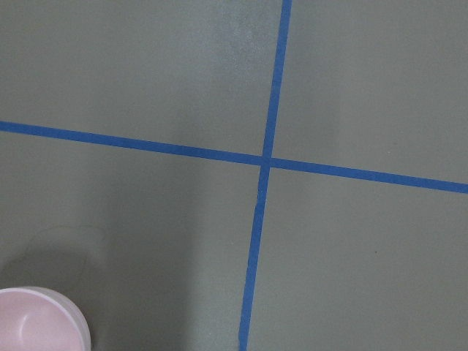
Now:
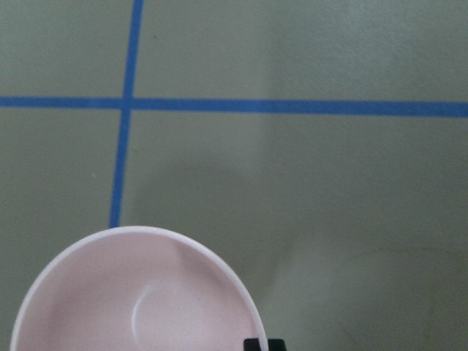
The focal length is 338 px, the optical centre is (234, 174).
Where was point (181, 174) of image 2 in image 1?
out of view
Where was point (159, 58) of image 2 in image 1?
out of view
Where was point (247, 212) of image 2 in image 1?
out of view
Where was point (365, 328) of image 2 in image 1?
out of view
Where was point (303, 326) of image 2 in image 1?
out of view
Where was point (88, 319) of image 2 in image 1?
out of view
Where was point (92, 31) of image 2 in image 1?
out of view
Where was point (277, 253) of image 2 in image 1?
out of view
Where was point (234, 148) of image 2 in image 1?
out of view
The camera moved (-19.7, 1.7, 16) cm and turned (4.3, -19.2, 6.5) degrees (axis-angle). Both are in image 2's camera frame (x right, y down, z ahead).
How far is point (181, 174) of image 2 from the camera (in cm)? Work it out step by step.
Match in image 1: out of view, so can't triangulate
Depth ~ 28.1 cm
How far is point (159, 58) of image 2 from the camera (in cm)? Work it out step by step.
Match in image 1: out of view, so can't triangulate
Depth ~ 29.8 cm
